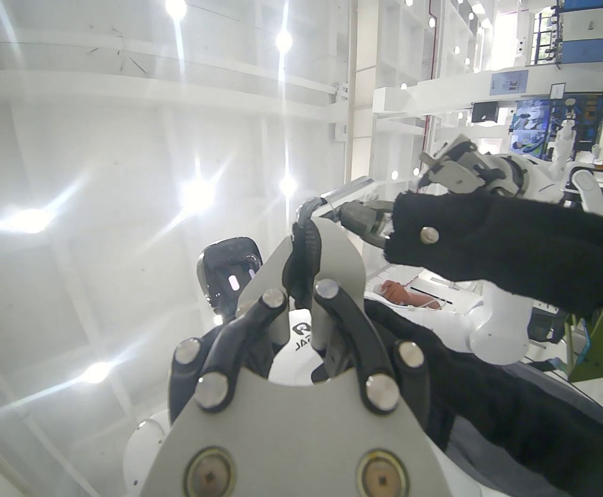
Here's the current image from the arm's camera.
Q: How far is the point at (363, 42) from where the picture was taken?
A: The camera is 4.74m from the point at (363, 42).
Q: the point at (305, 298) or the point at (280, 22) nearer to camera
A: The point at (305, 298), by the look of it.
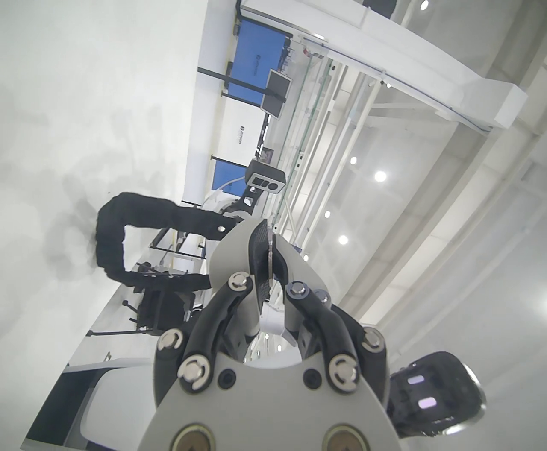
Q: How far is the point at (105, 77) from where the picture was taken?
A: The camera is 0.21m from the point at (105, 77).
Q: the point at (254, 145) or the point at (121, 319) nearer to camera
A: The point at (121, 319), by the look of it.
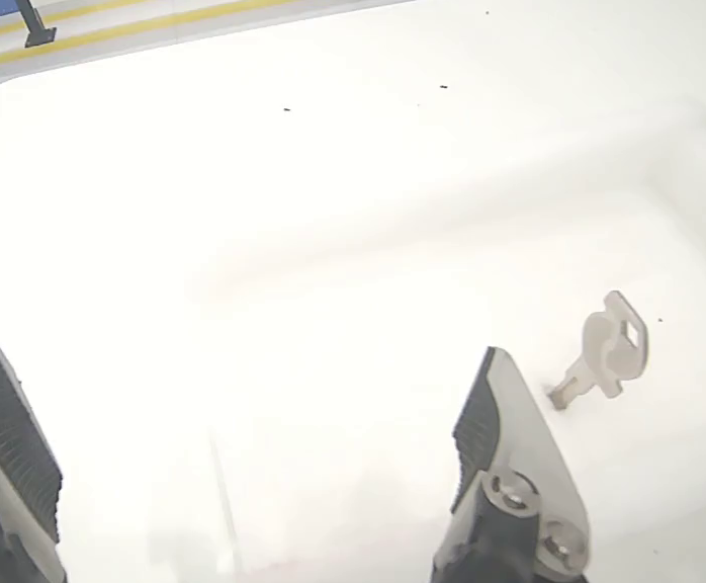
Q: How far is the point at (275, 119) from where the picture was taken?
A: The camera is 0.31m from the point at (275, 119).
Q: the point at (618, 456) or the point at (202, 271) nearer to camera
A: The point at (618, 456), by the look of it.
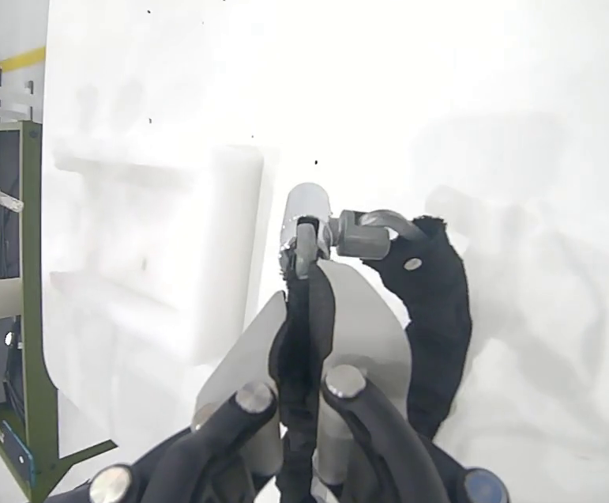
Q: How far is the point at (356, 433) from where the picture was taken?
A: The camera is 0.07m from the point at (356, 433).
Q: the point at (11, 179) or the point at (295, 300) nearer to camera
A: The point at (295, 300), by the look of it.
